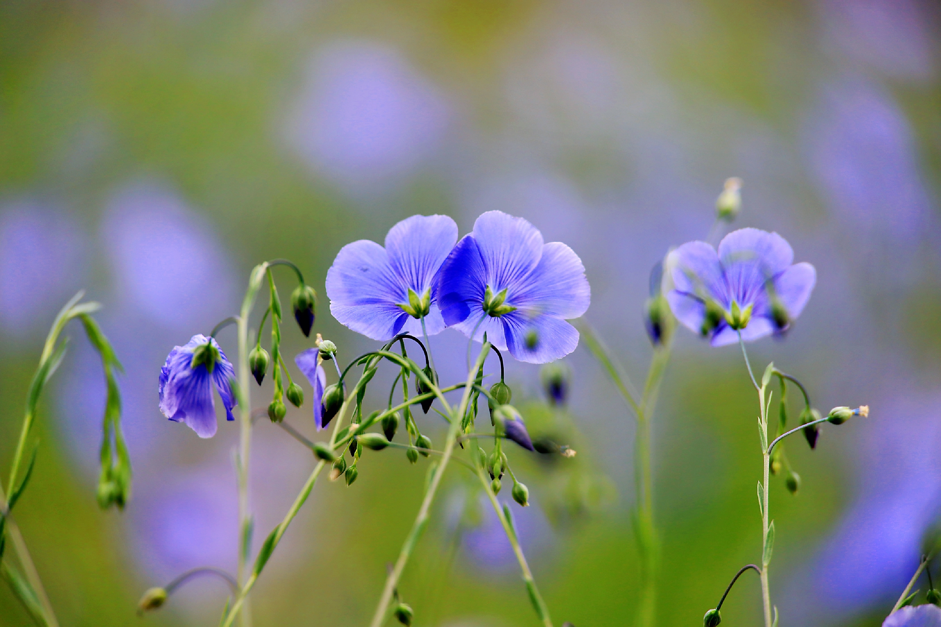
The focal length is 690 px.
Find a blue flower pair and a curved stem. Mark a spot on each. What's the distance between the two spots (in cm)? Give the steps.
Blue flower pair: at (464, 285), depth ≈ 14.5 cm
Curved stem: at (792, 432), depth ≈ 12.9 cm
Difference across the image ≈ 6.8 cm
Depth difference = 14.5 - 12.9 = 1.6 cm
Total distance = √(difference across the image² + depth difference²) = √(6.8² + 1.6²) = 7.0 cm
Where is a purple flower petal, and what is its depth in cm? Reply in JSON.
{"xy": [313, 380], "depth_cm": 14.7}
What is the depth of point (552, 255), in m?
0.155
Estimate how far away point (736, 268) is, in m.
0.157
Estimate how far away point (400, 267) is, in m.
0.151
